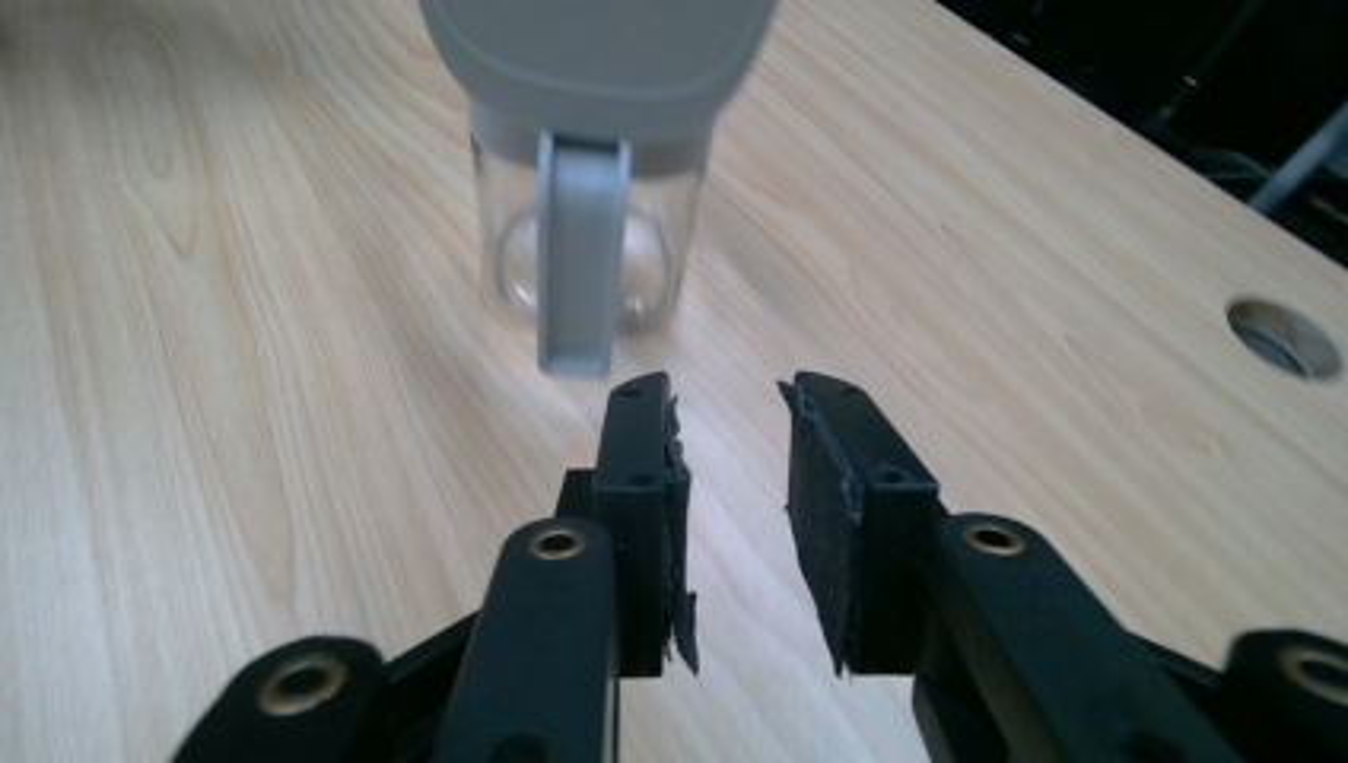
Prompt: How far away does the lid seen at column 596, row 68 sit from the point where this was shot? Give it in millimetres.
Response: That's 151 millimetres.

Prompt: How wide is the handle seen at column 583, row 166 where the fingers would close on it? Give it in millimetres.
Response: That'd be about 20 millimetres.

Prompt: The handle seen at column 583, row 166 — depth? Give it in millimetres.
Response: Close to 161 millimetres.

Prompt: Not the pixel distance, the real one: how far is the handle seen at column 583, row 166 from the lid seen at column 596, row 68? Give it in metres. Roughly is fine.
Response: 0.02 metres or so.

